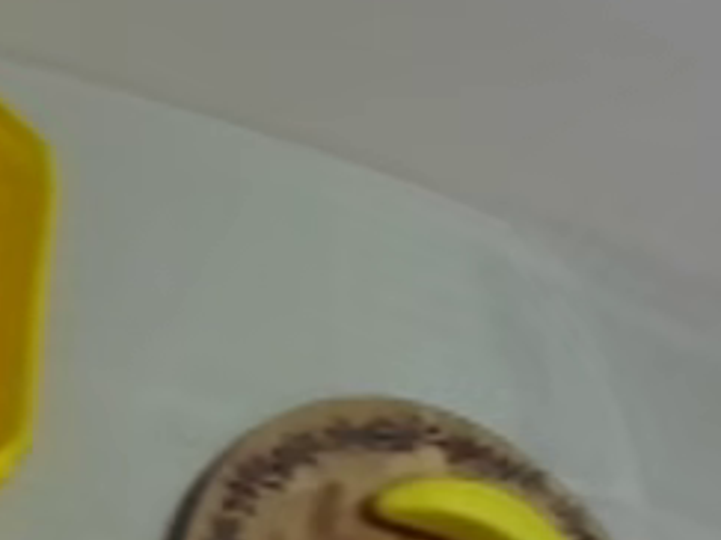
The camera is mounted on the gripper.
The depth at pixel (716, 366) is 0.936 m.
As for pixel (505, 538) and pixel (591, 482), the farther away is pixel (591, 482).
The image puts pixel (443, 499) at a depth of 0.599 m.
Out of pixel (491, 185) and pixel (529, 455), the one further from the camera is pixel (491, 185).
